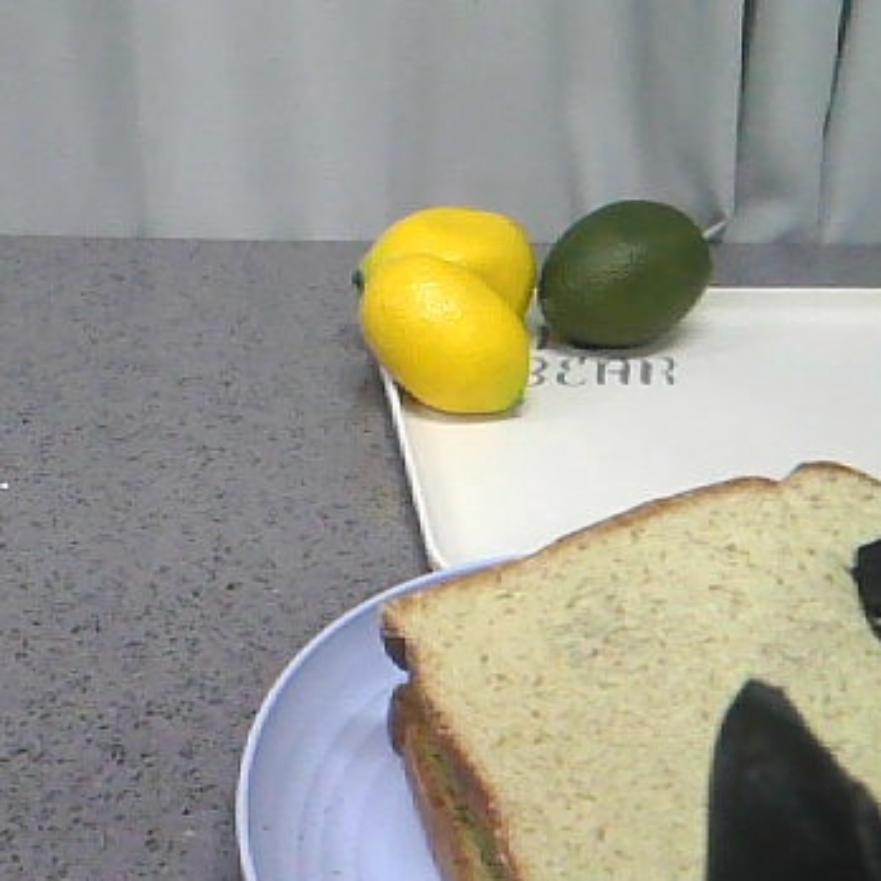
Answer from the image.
The estimated width of the whole lemon at (441, 330) is 0.05 metres.
The longest measurement of the whole lemon at (441, 330) is around 0.08 metres.
Relative to the camera, the sandwich at (575, 669) sits at a depth of 0.30 metres.
